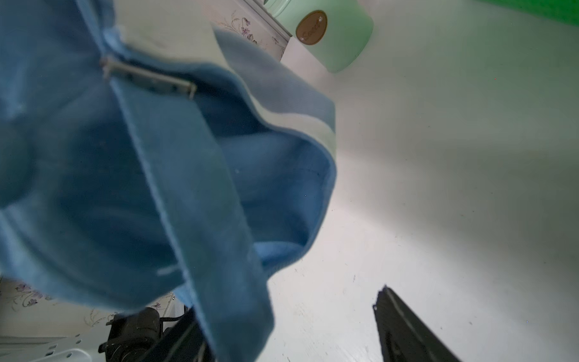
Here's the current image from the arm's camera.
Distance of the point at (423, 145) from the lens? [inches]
Depth: 8.4in.
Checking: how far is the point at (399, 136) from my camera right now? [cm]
It's roughly 24.0cm from the lens.
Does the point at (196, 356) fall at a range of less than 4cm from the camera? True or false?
False.
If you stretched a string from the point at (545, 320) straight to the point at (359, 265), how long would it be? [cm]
They're about 12.9cm apart.
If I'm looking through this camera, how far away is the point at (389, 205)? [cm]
Maybe 22.2cm.
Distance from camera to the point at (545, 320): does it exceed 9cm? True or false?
True.
